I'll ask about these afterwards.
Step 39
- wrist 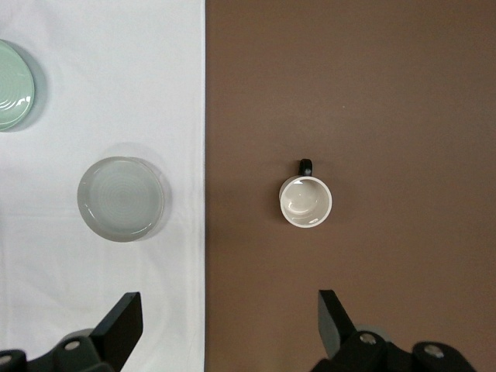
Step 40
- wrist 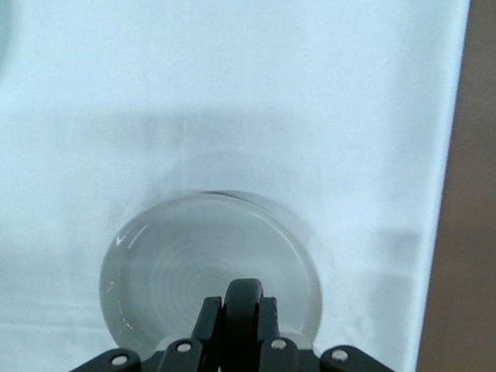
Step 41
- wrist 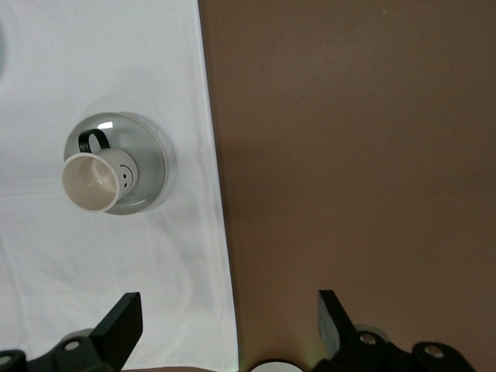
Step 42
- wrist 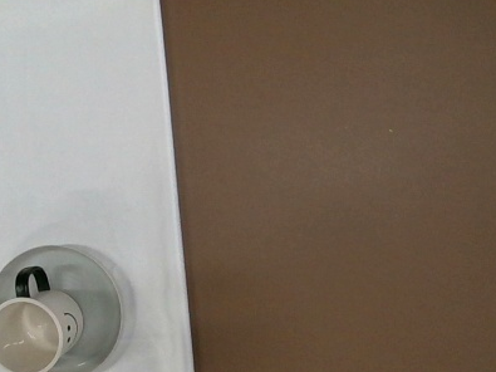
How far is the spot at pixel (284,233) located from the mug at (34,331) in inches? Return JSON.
{"result_in": 14.4}
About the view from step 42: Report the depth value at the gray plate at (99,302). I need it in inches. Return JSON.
{"result_in": 25.1}
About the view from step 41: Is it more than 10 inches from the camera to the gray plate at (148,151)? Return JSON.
{"result": true}
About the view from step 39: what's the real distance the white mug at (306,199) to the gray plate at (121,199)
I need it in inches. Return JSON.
{"result_in": 15.6}
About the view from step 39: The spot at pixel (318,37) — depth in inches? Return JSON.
{"result_in": 23.4}
